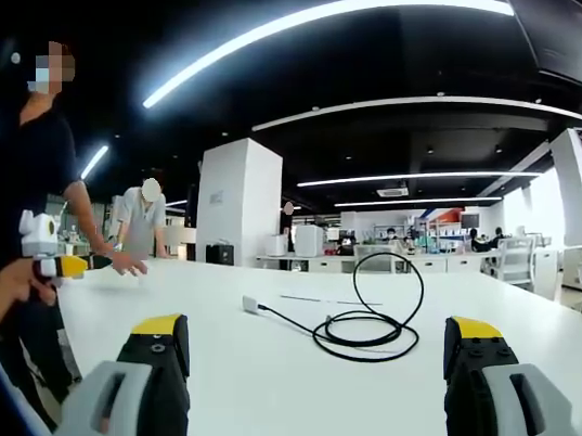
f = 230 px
Length of the straight line joining the spot at pixel 338,323 and the spot at pixel 292,396, in m?
My estimate is 0.25 m.
Length of the straight line joining the spot at pixel 489,154 and the spot at pixel 351,381, in m?
My estimate is 5.74 m.
Length of the straight line joining the spot at pixel 233,129 and the spot at pixel 293,30, in m?
My estimate is 2.11 m.
From where this photo was taken, how far away is the spot at pixel 293,30, in m?
It's about 1.79 m away.
Compute the depth of the spot at pixel 351,381 in camera coordinates. Measure in m.
That's 0.21 m.
Estimate depth: the spot at pixel 292,396. Measure in m.
0.19 m.
